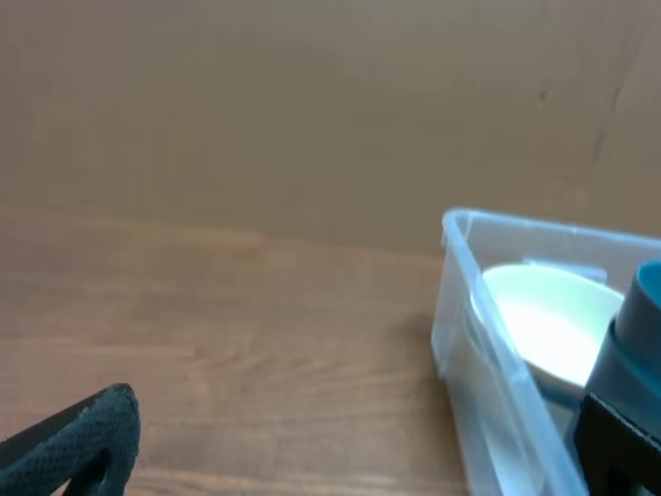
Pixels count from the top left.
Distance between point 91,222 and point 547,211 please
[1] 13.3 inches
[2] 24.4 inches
2
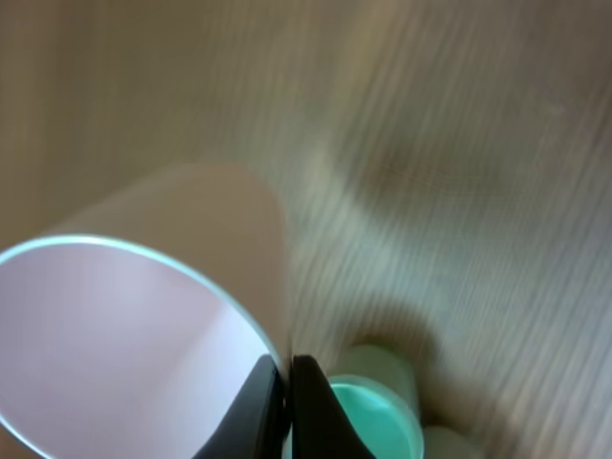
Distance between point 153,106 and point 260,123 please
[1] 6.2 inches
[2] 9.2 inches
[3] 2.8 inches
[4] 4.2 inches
4
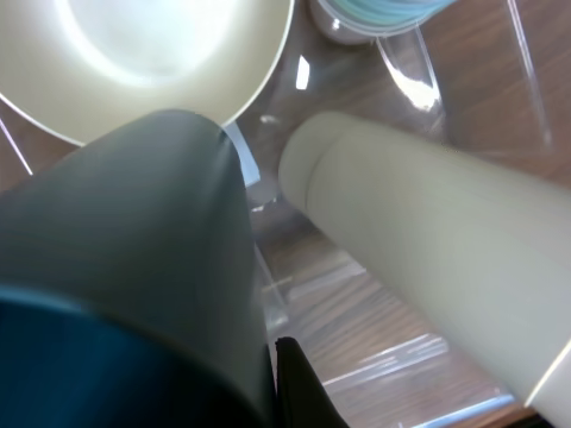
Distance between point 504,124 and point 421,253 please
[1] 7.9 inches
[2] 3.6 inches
1
